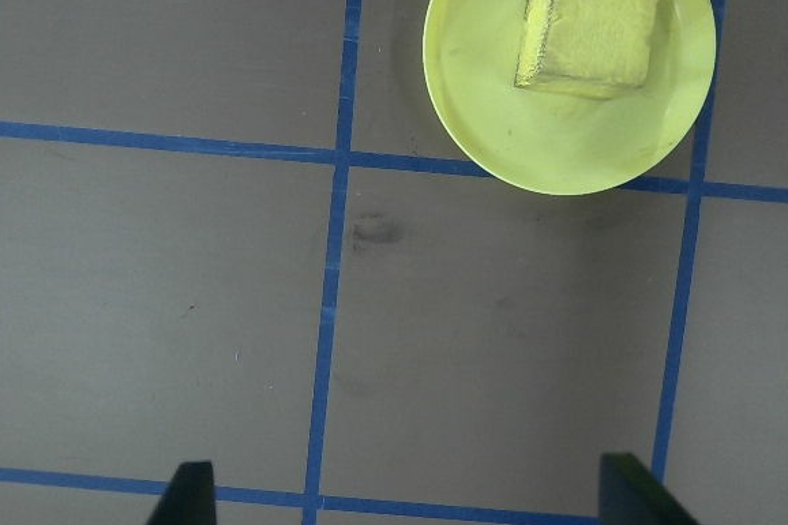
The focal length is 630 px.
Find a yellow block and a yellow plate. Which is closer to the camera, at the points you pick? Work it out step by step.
Yellow block: at (591, 33), depth ≈ 35.2 cm
Yellow plate: at (488, 89), depth ≈ 41.2 cm
Comparison: 35.2 < 41.2
Closer to the camera: yellow block
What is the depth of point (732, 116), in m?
0.42
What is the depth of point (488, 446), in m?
0.44
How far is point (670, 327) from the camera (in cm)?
42.9
